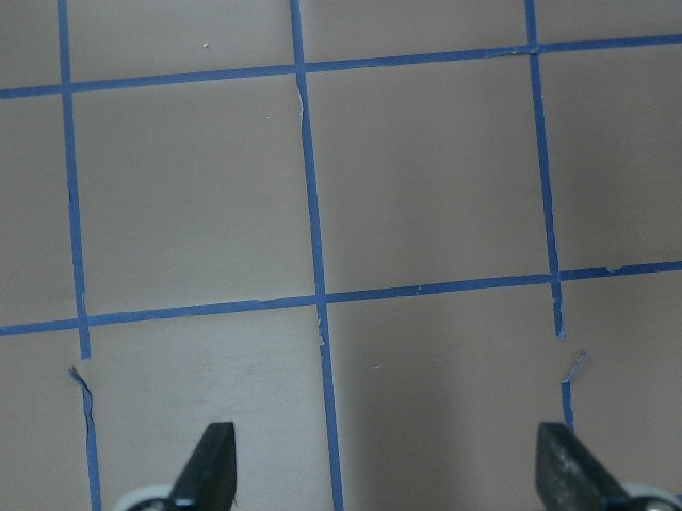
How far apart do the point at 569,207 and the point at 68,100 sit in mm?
527

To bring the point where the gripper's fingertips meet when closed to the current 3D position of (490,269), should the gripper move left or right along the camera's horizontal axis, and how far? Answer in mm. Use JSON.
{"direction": "right", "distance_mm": 137}

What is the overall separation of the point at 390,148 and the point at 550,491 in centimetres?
41.2

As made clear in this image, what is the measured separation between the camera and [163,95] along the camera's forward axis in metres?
0.505

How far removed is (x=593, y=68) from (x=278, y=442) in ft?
1.657

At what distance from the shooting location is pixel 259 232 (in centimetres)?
50.2

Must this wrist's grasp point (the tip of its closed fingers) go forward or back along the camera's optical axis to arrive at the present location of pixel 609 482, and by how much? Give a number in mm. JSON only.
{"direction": "back", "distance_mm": 48}

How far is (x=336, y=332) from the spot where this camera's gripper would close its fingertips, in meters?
0.342

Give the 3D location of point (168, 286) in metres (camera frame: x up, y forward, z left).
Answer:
(-0.033, 0.499, 0.179)

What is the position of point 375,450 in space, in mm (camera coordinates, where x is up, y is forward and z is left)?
(-199, 499, -30)

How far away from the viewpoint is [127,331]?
0.497 metres

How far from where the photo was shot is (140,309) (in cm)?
49.8

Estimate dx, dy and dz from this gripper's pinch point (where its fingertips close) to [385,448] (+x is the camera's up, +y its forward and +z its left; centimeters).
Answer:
(-13.8, 33.9, -2.8)

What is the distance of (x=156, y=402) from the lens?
1.627 ft

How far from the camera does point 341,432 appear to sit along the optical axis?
49.9 centimetres

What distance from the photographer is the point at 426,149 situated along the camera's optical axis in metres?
0.509

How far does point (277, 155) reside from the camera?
50.6 cm

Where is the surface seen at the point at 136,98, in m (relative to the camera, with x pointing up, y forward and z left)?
(0.160, 0.505, 0.214)

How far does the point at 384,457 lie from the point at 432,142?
1.070ft

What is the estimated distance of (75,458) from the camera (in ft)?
1.616

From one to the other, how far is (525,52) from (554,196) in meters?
0.153

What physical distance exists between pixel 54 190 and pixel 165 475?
0.310m
